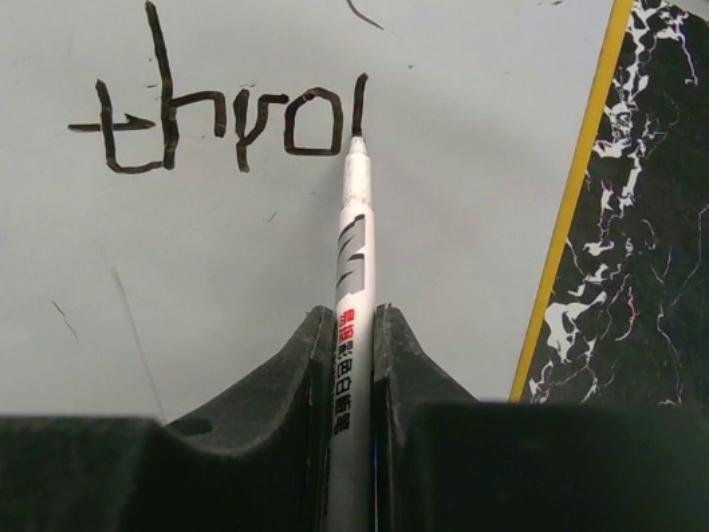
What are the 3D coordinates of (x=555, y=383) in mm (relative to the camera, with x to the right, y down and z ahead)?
(131, 77, 373)

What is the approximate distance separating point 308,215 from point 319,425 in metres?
0.11

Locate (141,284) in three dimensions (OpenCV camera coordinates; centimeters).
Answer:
(-7.6, 0.7, 21.3)

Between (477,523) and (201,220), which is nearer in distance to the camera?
(477,523)

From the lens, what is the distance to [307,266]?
0.705 ft

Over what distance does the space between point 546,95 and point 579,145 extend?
0.078 ft

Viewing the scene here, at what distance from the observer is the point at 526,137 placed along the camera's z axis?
0.606 feet

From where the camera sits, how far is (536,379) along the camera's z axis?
1.222ft

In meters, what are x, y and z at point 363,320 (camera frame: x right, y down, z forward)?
(0.002, 0.012, 0.130)

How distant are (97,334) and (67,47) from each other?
0.369ft

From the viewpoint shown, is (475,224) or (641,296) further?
(641,296)

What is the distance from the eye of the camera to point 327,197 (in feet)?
0.64

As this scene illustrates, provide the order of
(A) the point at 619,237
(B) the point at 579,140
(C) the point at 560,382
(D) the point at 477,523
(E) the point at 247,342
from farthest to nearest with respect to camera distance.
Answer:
1. (A) the point at 619,237
2. (C) the point at 560,382
3. (E) the point at 247,342
4. (B) the point at 579,140
5. (D) the point at 477,523

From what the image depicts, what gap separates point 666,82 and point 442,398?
0.45m

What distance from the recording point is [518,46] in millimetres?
165

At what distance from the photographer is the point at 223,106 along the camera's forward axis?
0.17m

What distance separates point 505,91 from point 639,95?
1.033 ft

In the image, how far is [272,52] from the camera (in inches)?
6.33

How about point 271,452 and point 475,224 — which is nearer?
point 271,452

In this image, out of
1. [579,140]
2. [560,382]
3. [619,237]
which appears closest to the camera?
[579,140]

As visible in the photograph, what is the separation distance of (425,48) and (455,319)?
0.12 meters

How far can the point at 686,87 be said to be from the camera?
17.06 inches

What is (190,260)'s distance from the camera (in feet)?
0.68
